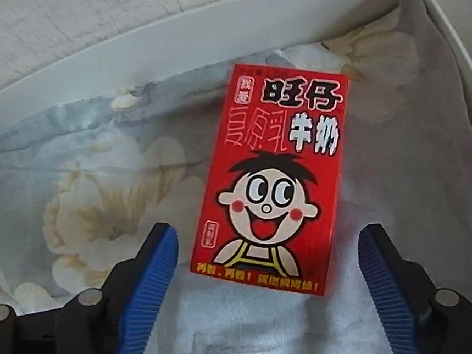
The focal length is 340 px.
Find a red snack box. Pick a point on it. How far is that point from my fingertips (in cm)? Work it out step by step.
Where the fingertips would meet: pixel (266, 232), depth ~ 12.9 cm
Red snack box: pixel (267, 219), depth ~ 12.2 cm
Ahead = object depth - fingertip depth = 12.2 - 12.9 = -0.7 cm
Right of the fingertips ~ 0.0 cm
Down from the fingertips ~ -0.7 cm
Straight-line distance = sqrt(ahead**2 + right**2 + down**2) = sqrt((-0.7)**2 + 0.0**2 + (-0.7)**2) = 1.0 cm
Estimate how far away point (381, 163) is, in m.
0.142
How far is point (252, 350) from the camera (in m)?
0.127
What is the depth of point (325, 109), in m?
0.129
